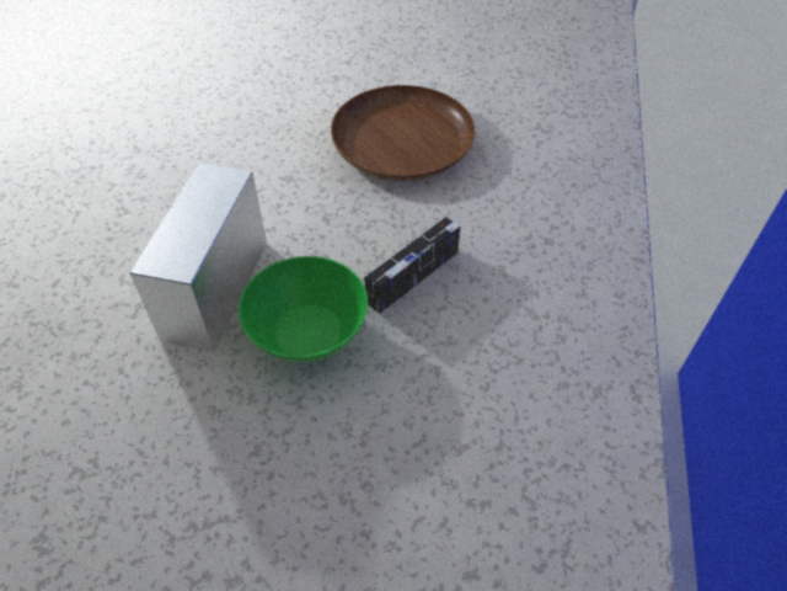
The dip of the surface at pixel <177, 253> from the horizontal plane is 0°.
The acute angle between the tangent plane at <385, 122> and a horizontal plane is 0°.
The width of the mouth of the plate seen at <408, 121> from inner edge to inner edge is 0.136 m.
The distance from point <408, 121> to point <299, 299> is 0.252 m.
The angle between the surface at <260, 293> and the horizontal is 61°.
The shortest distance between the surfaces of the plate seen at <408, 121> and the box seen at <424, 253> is 0.070 m.
